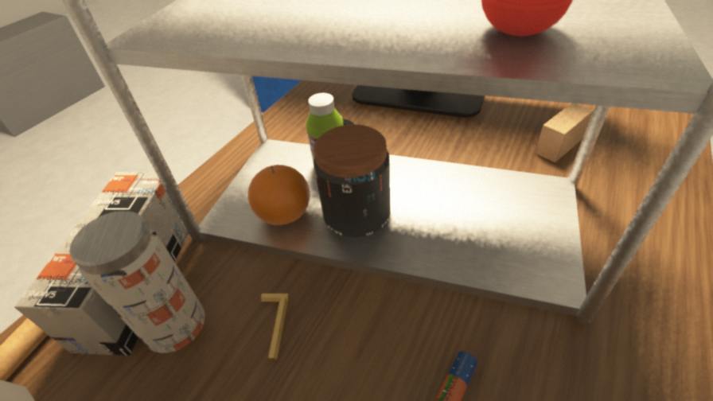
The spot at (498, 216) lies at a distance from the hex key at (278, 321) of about 27.5 centimeters.
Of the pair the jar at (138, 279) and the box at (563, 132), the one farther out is the box.
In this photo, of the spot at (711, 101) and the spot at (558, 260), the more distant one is the spot at (558, 260).
